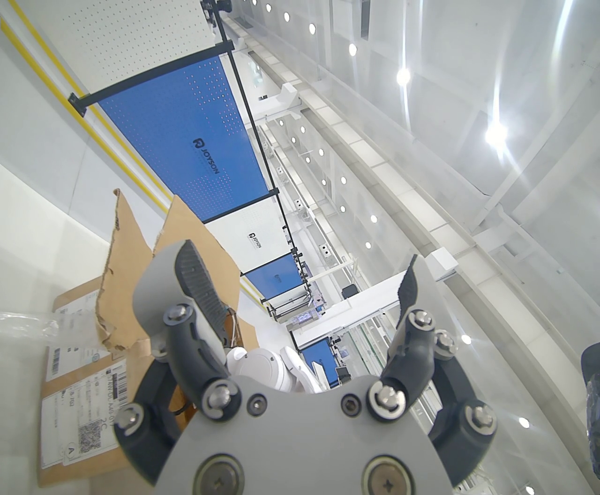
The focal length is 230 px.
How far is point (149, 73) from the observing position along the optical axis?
1.517m

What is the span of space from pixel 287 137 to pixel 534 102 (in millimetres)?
9491

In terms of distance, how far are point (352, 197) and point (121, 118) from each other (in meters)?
8.805

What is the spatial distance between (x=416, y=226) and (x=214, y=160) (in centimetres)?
776.0

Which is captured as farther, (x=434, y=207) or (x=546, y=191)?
(x=434, y=207)

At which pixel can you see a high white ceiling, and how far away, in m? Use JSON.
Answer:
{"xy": [469, 93], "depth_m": 5.313}

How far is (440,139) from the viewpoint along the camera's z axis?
6.812m

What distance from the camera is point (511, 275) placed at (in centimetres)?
650.9

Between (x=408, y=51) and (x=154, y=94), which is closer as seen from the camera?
(x=154, y=94)

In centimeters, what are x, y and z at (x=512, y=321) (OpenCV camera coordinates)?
(586.2, 211.2, 600.4)

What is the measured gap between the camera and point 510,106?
4.646 m

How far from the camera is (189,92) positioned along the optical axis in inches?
66.61

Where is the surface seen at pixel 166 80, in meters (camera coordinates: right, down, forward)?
(-1.041, -1.248, 1.586)

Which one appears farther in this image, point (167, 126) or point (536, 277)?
point (536, 277)

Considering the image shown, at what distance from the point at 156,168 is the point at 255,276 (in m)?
2.496

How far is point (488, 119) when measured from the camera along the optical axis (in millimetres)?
5278

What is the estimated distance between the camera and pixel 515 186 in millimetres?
5501

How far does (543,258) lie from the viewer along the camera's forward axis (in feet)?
18.331
